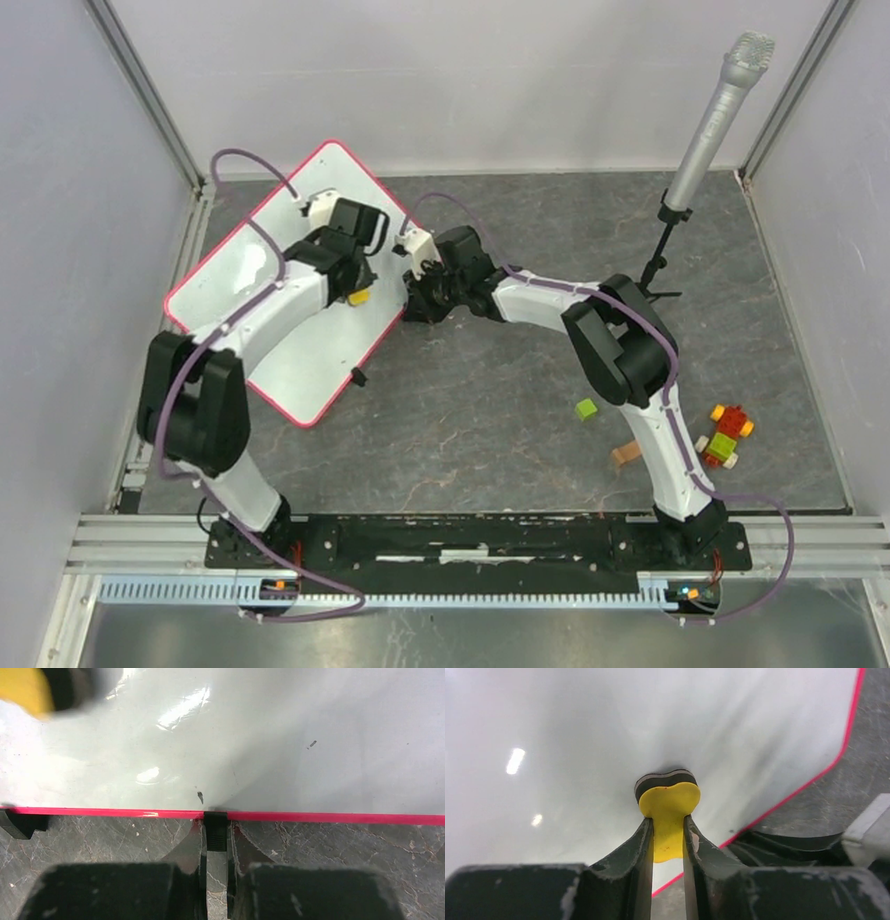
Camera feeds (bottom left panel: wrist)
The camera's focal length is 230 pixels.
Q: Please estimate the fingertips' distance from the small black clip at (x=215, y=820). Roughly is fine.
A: 2 cm
